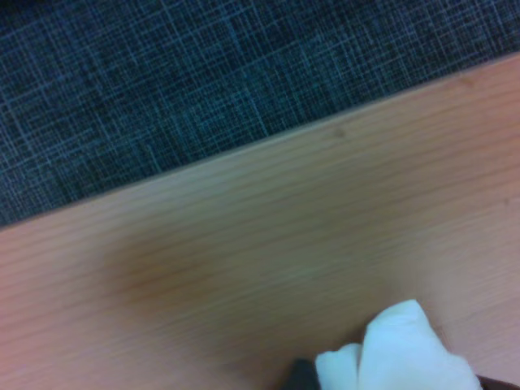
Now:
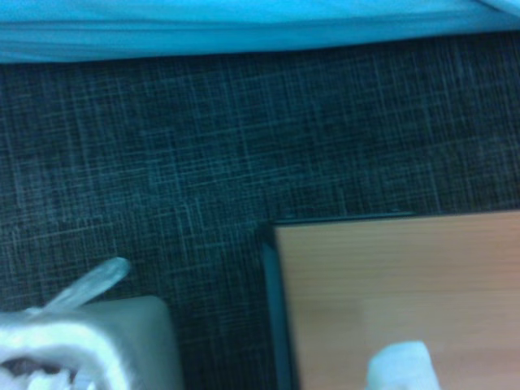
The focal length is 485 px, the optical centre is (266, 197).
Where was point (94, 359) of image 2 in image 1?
out of view
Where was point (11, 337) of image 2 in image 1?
out of view
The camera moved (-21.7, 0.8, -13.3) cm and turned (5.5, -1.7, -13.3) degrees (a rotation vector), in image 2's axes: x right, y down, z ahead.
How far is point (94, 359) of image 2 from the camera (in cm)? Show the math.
Same point in image 1: out of view, so can't triangulate
Depth by eye ≈ 35.4 cm
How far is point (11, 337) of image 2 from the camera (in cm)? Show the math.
Same point in image 1: out of view, so can't triangulate
Depth by eye ≈ 35.8 cm
